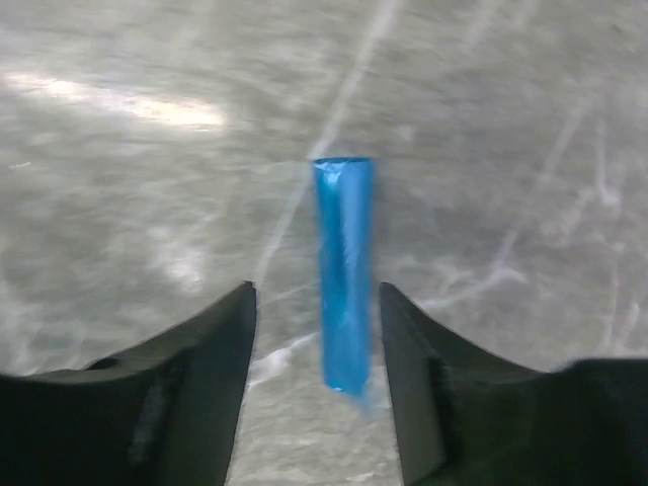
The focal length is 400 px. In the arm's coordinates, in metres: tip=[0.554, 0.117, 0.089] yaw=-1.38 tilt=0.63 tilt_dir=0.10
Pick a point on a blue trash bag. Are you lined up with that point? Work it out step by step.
Blue trash bag: pixel (342, 179)
Spot straight below the gripper: (314, 245)
Offset right in the image ≈ 0.012 m
Offset up in the image ≈ 0.038 m
Image right, in the arm's axes = (cos(yaw), sin(yaw)) = (cos(-1.38), sin(-1.38)) = (0.190, -0.982)
Image up, in the arm's axes = (-sin(yaw), cos(yaw)) = (0.982, 0.190)
Move = offset right · image right + offset up · image up = 0.012 · (0.190, -0.982) + 0.038 · (0.982, 0.190) = (0.040, -0.005) m
New position = tip + move = (0.554, 0.117) + (0.040, -0.005) = (0.594, 0.112) m
Distance to move = √(0.040² + (-0.005)²) = 0.040 m
Lined up (within 0.02 m)? 0.040 ≥ 0.02, so no
